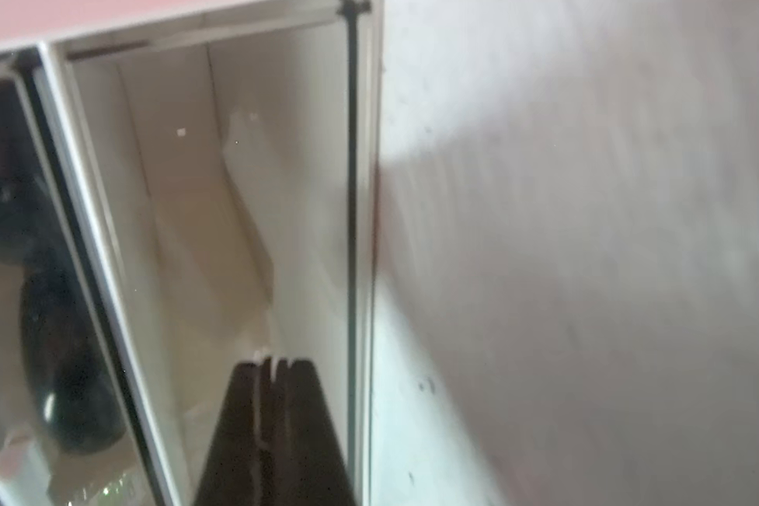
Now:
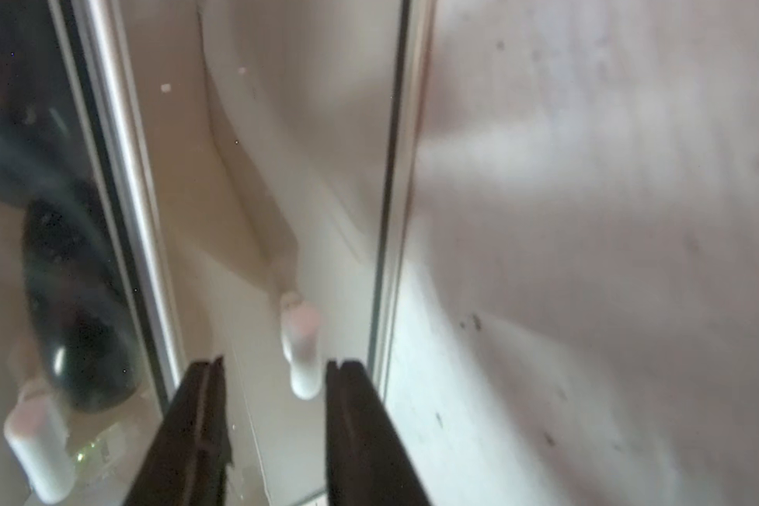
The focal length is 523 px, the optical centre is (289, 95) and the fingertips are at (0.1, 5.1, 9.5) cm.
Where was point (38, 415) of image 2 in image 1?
[19, 459]
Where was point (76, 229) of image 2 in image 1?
[58, 289]
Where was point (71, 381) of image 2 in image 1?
[59, 425]
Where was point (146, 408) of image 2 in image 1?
[131, 452]
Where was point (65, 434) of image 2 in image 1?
[48, 476]
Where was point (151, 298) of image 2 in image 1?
[123, 350]
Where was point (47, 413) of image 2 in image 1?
[27, 458]
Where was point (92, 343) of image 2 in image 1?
[77, 390]
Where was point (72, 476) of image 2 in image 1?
out of view
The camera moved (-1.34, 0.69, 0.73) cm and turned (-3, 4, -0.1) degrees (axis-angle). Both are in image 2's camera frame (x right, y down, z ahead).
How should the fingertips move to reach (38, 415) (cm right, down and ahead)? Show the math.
Match in image 1: (19, 459)
Lens distortion: small
With the camera's turn undone = (19, 459) rotated by (3, -4, 0.1) degrees = (-19, 432)
Shift in x = -19 - 38 = -57 px
Pixels from centre = -19 - 289 = -308 px
Depth = (focal length * move right - pixels from centre * move ahead) / shift = (523 * (-1.34) - (-308) * 0.73) / (-57) = (-700.82 - (-224.84)) / (-57) = -475.98 / (-57) = 8.4 cm
Right of the camera ~ -4.0 cm
Down from the camera ~ 4.8 cm
From the fingertips = (right, down, depth) - fingertips = (-4.0, 4.8, 8.4) - (0.1, 5.1, 9.5) = (-4.1, -0.3, -1.1) cm
Between the fingers? maybe
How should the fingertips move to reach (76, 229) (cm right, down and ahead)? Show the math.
Match in image 1: (58, 289)
Lens distortion: small
With the camera's turn undone = (58, 289) rotated by (3, -4, 0.1) degrees = (17, 264)
Shift in x = 17 - 76 = -59 px
Pixels from centre = 17 - 289 = -272 px
Depth = (focal length * move right - pixels from centre * move ahead) / shift = (523 * (-1.34) - (-272) * 0.73) / (-59) = (-700.82 - (-198.56)) / (-59) = -502.26 / (-59) = 8.5 cm
Right of the camera ~ -3.5 cm
Down from the camera ~ 2.0 cm
From the fingertips = (right, down, depth) - fingertips = (-3.5, 2.0, 8.5) - (0.1, 5.1, 9.5) = (-3.6, -3.1, -1.0) cm
Between the fingers? no
